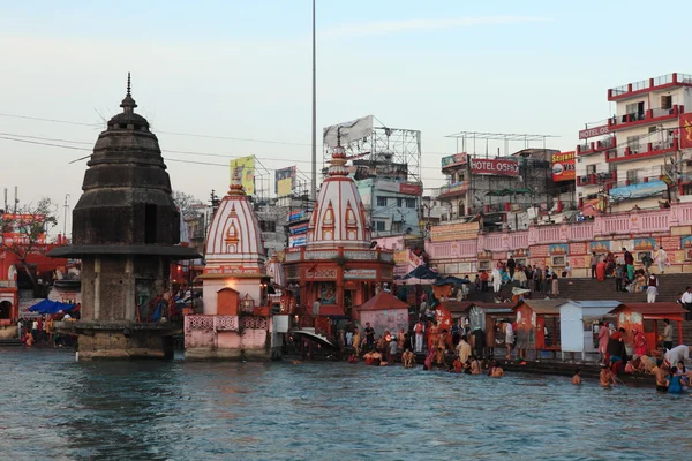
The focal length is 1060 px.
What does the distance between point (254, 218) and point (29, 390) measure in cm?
1710

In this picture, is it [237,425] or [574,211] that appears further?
[574,211]

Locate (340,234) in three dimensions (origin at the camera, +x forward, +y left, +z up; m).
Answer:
(51.69, 0.25, -0.20)

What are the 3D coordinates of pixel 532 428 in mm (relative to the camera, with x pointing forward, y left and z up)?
(22547, -3959, -4204)

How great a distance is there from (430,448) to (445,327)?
68.0 feet

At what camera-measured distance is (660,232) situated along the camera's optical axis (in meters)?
48.0

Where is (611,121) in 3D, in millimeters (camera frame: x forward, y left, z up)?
(73000, -18294, 7500)

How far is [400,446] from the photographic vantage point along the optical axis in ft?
67.8

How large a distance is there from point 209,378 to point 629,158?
4391cm

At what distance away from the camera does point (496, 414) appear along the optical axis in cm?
2478

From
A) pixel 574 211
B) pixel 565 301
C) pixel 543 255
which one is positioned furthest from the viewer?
pixel 574 211

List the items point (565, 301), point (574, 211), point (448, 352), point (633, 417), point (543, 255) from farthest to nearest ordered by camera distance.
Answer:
point (574, 211) → point (543, 255) → point (448, 352) → point (565, 301) → point (633, 417)

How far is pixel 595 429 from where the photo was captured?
22.2m

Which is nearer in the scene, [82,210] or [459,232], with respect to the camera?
[82,210]

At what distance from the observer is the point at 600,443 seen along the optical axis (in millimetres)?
20672

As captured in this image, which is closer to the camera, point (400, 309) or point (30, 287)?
point (400, 309)

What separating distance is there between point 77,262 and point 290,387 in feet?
164

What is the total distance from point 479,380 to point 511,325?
4842mm

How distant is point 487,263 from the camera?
58.8m

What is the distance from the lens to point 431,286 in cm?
5416

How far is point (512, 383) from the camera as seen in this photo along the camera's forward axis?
3147 cm

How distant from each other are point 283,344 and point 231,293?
163 inches

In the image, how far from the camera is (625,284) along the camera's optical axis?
42656 millimetres
